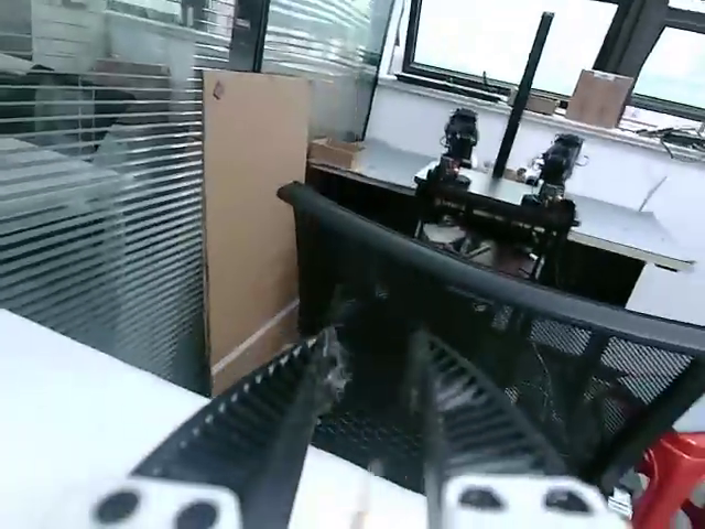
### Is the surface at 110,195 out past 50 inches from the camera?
no

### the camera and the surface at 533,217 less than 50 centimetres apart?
no

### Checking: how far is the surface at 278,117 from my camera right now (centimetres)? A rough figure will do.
about 127 centimetres

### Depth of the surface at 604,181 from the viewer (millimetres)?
about 1823 millimetres

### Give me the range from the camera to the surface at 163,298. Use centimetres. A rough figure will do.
about 115 centimetres

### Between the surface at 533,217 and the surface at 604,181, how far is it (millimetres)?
about 877 millimetres

